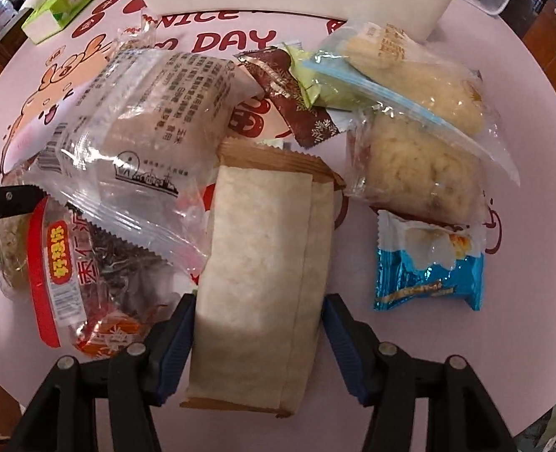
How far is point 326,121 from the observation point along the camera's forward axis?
5.67 inches

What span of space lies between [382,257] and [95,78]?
17.4 centimetres

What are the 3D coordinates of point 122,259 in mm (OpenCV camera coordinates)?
(-70, 15, 99)

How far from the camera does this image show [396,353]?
71mm

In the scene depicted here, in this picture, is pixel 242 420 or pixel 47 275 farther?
pixel 242 420

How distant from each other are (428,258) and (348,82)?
9.4 cm

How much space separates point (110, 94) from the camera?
0.284ft

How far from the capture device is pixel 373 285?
0.128 metres

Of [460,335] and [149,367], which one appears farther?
[460,335]

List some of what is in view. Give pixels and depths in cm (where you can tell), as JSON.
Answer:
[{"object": "blue packet", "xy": [427, 274], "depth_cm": 10.8}, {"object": "brown wrapper", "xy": [293, 103], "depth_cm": 13.7}, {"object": "green tissue box", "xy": [59, 6]}, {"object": "beige paper-wrapped packet", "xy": [264, 278], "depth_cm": 10.2}, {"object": "red-labelled bag", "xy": [71, 278], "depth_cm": 8.4}, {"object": "clear bread bag", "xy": [142, 128]}]

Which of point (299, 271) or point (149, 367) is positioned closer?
point (149, 367)

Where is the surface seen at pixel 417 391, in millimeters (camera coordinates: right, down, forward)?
(47, 53, 61)

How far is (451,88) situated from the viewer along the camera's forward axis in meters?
0.101

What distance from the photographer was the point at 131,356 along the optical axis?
0.063 meters

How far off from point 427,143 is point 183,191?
0.122 meters

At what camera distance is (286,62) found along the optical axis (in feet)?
0.441

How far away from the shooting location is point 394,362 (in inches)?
2.65

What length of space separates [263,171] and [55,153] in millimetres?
96
